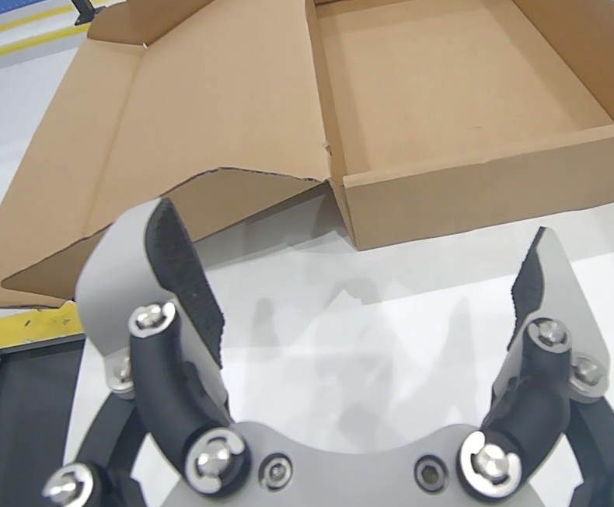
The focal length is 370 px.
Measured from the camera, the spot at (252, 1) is 31.1 centimetres away.
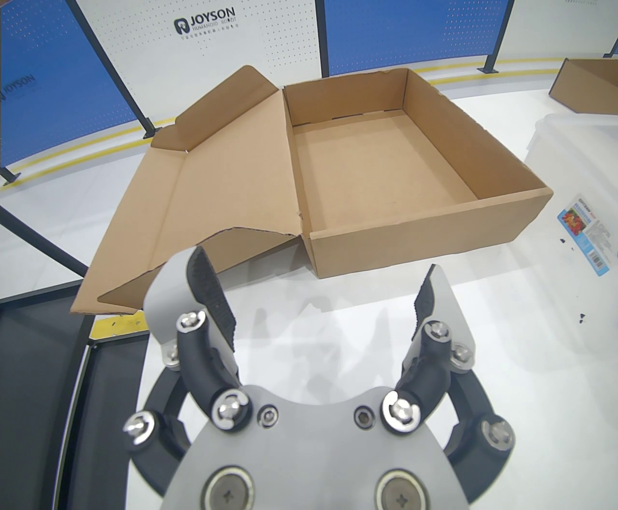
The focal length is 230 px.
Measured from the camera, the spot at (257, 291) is 24.8 centimetres away.
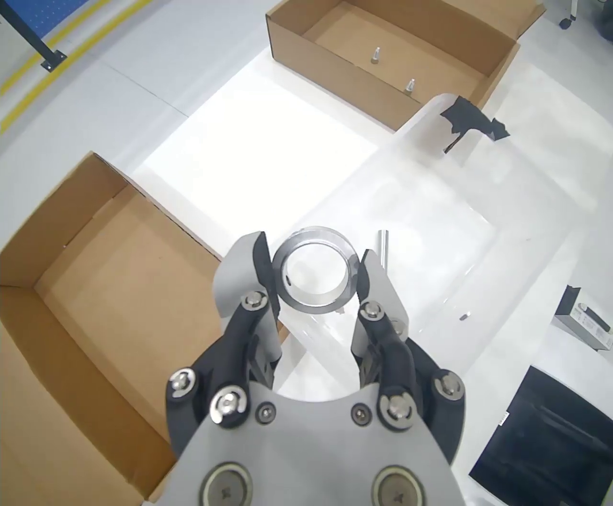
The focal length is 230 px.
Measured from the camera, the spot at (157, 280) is 29.7 centimetres away.
